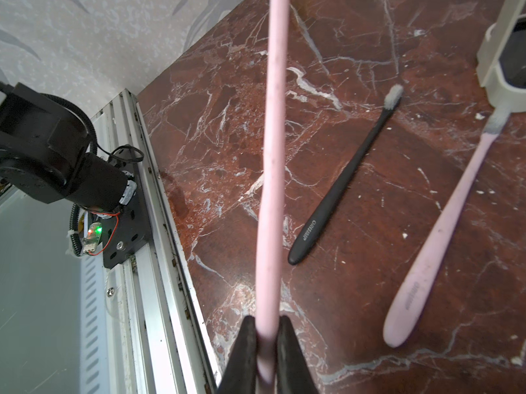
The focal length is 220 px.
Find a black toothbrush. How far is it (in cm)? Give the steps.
Location: (314, 226)
Edge pixels: (291, 264), (400, 85)
Apparent size = √((400 − 291)² + (264 − 85)²) = 210 px
Physical size ≈ 18.4 cm
Depth = focal length × physical size ÷ apparent size = 220 × 18.4 ÷ 210 = 19.3 cm
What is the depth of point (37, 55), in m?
0.423
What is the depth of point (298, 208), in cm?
21.3
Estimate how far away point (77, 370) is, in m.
0.234
